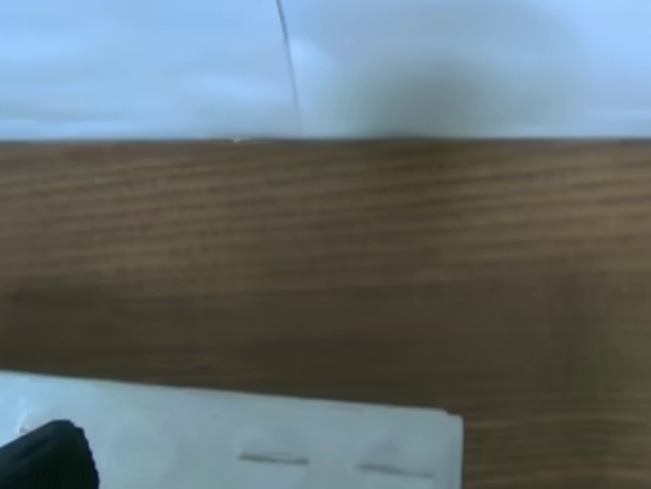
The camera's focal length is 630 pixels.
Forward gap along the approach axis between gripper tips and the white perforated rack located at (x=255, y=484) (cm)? Roughly 2.9 cm ahead of the tips.
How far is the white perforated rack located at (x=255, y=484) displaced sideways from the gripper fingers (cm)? 3.7 cm left.
